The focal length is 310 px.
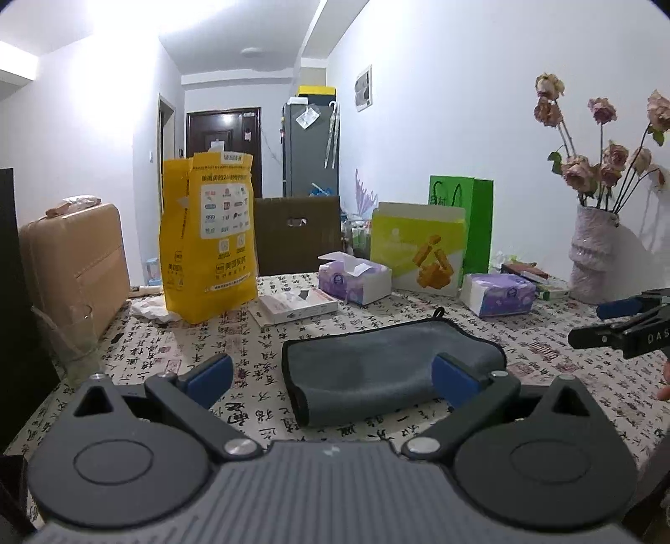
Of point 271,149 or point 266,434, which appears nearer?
point 266,434

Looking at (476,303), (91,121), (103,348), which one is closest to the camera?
(103,348)

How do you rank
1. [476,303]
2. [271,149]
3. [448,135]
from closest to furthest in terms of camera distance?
[476,303], [448,135], [271,149]

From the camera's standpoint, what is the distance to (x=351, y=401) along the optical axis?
1.035 feet

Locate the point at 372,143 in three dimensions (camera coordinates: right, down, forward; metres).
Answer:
(0.293, -1.041, 2.224)

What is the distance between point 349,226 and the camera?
7.178ft

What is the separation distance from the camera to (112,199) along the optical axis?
2177mm

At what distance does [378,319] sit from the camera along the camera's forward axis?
0.565m

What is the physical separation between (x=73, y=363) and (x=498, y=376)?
487mm

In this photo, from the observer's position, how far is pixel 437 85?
1.281 m

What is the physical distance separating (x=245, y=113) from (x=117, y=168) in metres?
2.655

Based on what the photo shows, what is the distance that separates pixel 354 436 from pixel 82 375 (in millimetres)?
384

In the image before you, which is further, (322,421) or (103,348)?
(103,348)

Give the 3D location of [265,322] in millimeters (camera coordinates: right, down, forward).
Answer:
(-122, 76, 547)

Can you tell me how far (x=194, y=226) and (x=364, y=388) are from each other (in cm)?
37.6

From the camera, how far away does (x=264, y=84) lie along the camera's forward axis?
4033 mm

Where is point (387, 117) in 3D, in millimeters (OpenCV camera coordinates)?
(361, -1088, 1880)

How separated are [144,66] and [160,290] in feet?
9.560

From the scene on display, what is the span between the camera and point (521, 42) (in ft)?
2.316

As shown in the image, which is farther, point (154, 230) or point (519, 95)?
point (154, 230)

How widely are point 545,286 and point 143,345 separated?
0.884 meters

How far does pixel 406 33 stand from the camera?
141.5 cm

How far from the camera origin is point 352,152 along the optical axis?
2695 millimetres
